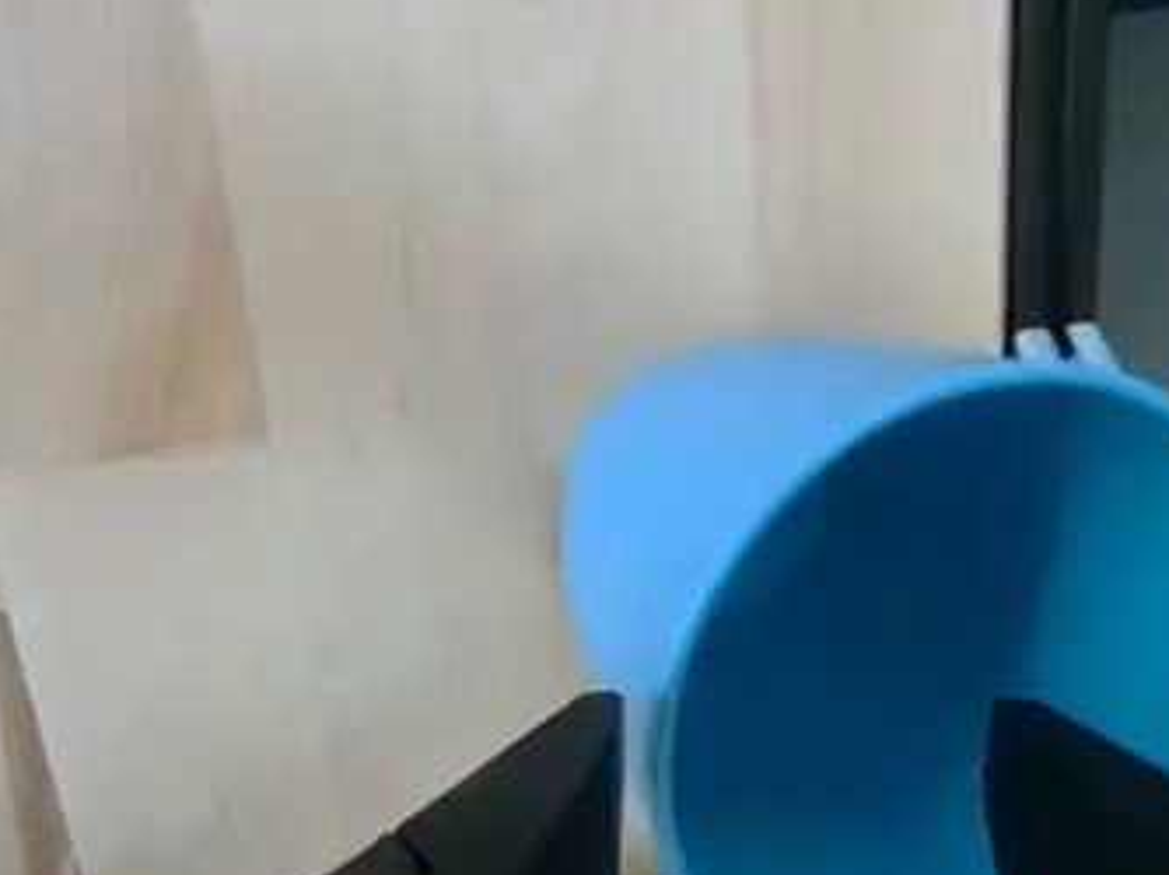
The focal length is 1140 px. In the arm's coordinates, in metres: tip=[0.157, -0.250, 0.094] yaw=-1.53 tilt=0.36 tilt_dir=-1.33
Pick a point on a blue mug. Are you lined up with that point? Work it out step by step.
Blue mug: at (943, 705)
Spot straight below the gripper: (585, 517)
Offset right in the image ≈ 0.038 m
Offset up in the image ≈ -0.018 m
Image right, in the arm's axes = (cos(yaw), sin(yaw)) = (cos(-1.53), sin(-1.53)) = (0.041, -0.999)
Image up, in the arm's axes = (-sin(yaw), cos(yaw)) = (0.999, 0.041)
Move = offset right * image right + offset up * image up = 0.038 * (0.041, -0.999) + (-0.018) * (0.999, 0.041) = (-0.016, -0.039) m
New position = tip + move = (0.157, -0.250) + (-0.016, -0.039) = (0.141, -0.289) m
Distance to move = sqrt((-0.016)^2 + (-0.039)^2) = 0.042 m
Lined up (within 0.02 m)? 0.042 >= 0.02, so no
